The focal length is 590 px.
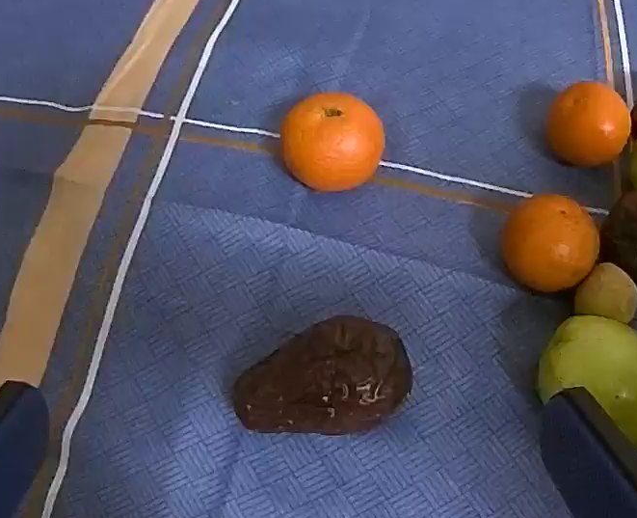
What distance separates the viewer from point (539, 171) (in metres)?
0.227

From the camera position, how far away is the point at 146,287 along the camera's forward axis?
21.2cm

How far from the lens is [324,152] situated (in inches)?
8.12

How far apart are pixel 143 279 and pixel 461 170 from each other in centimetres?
13.0

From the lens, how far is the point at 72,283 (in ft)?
0.700

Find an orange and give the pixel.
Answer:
[333,143]

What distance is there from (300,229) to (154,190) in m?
0.062

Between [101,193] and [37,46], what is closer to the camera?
[101,193]

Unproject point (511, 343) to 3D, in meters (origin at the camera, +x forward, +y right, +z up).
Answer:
(0.198, 0.067, -0.030)

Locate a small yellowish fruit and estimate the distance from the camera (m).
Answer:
(605,292), 0.183 m

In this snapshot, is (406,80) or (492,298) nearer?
(492,298)

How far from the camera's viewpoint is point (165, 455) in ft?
0.607

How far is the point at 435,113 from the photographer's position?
0.790 feet

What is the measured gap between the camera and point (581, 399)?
3.88 inches

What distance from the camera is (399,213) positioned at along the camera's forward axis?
0.221m

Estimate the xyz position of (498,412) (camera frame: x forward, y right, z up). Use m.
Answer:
(0.187, 0.060, -0.052)

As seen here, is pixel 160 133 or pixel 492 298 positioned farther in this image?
pixel 160 133

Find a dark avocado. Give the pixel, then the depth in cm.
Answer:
(324, 376), 16.9 cm

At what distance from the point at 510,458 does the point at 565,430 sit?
9.0cm

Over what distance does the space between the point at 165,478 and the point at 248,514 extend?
3.0cm
